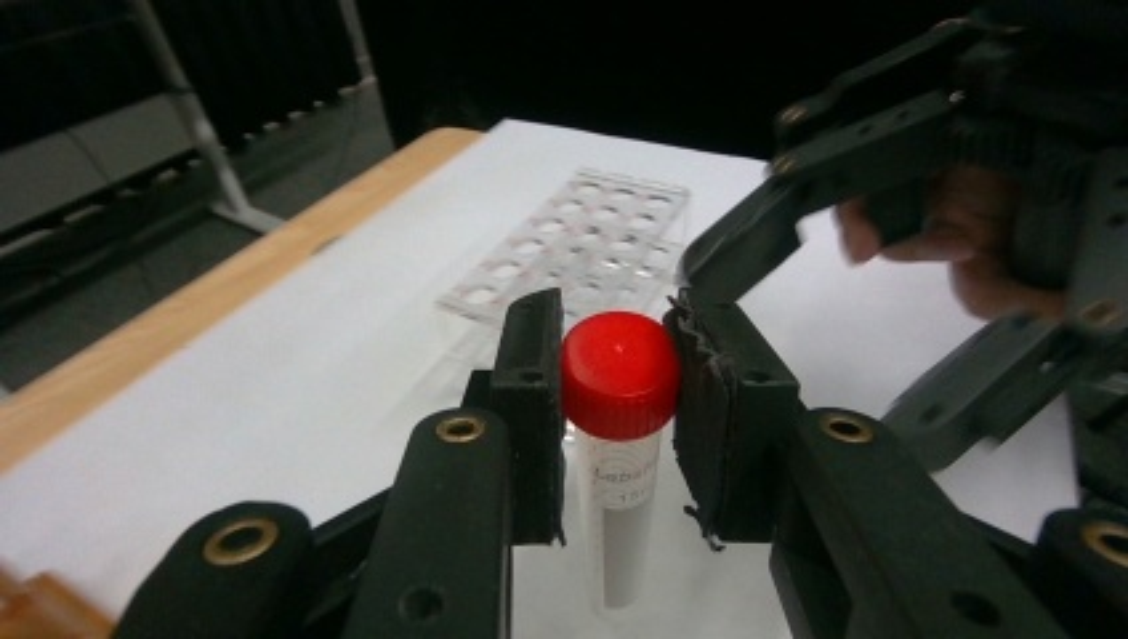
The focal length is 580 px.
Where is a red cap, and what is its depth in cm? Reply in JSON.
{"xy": [621, 358], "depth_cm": 9.4}
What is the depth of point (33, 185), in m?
1.324
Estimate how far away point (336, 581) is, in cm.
6.5
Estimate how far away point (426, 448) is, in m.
0.067
